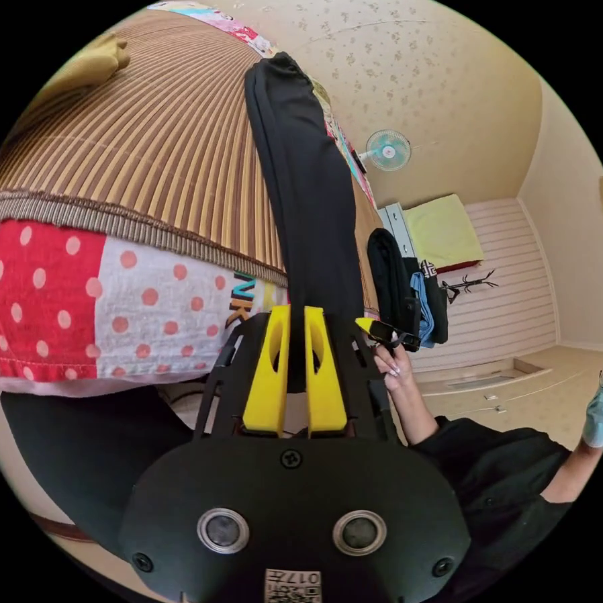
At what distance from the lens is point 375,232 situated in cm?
61.7

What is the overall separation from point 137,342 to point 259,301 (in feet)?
0.38

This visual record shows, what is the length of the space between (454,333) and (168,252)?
294.4 centimetres

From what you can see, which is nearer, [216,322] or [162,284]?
[162,284]

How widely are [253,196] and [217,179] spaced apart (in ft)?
0.15

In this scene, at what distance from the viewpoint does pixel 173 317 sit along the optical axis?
0.377ft

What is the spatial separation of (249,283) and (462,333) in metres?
2.90

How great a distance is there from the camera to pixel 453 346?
2048 mm

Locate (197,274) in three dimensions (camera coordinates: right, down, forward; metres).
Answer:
(-0.077, -0.020, 0.129)

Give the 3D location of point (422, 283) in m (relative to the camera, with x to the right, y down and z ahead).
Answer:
(0.523, -0.085, 0.720)

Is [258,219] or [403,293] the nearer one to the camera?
[258,219]

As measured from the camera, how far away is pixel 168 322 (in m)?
0.11

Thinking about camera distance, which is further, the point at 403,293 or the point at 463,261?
the point at 463,261

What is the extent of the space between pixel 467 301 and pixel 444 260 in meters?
0.66

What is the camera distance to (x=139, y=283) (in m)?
0.09

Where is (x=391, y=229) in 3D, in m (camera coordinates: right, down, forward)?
(1.150, -0.932, 2.174)

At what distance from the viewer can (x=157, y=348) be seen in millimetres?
109

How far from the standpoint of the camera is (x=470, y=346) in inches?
74.82

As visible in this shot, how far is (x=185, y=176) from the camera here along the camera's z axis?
0.12m

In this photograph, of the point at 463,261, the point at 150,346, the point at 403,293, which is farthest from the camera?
the point at 463,261

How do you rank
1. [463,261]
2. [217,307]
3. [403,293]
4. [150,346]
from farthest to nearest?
[463,261] > [403,293] > [217,307] > [150,346]

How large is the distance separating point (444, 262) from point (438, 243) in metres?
0.26

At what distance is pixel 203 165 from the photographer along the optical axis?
135 mm
